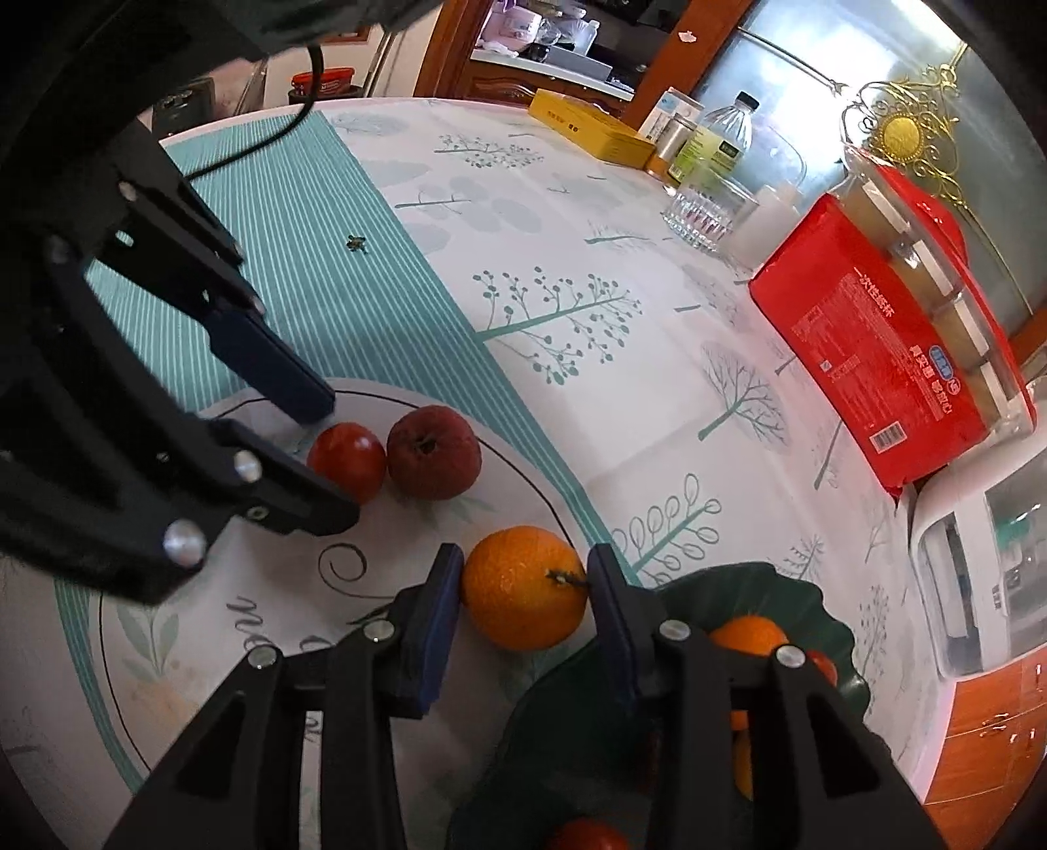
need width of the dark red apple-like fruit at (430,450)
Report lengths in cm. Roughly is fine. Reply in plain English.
Maybe 3 centimetres.

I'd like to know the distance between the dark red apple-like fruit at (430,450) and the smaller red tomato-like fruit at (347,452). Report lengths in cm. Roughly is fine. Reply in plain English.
Just about 3 centimetres.

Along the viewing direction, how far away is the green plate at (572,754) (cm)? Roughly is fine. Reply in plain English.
Maybe 10 centimetres.

